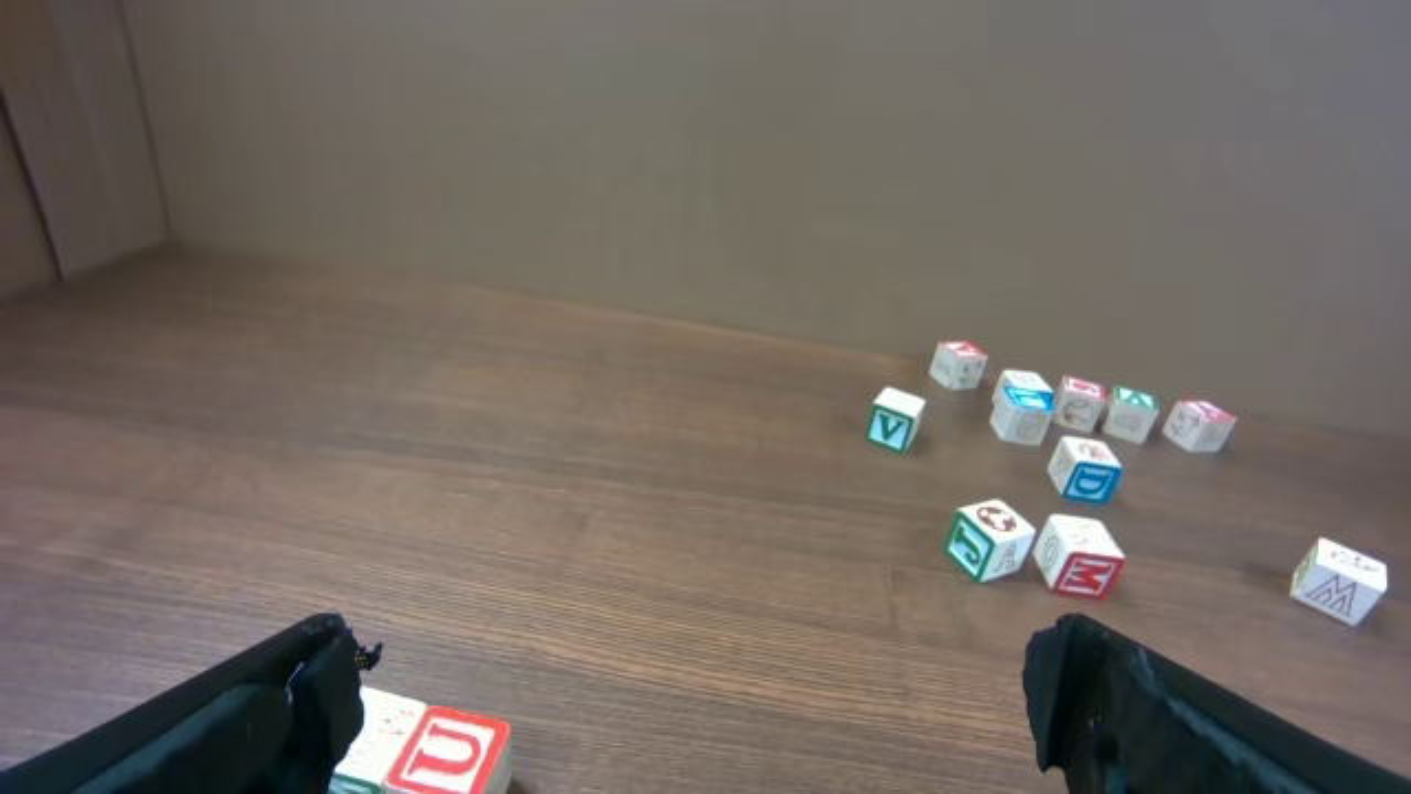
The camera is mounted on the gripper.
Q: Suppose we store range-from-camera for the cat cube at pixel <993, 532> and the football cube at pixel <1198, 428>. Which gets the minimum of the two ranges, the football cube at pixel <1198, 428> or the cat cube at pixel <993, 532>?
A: The cat cube.
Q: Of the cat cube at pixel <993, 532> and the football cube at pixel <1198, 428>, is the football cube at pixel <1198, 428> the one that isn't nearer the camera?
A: Yes.
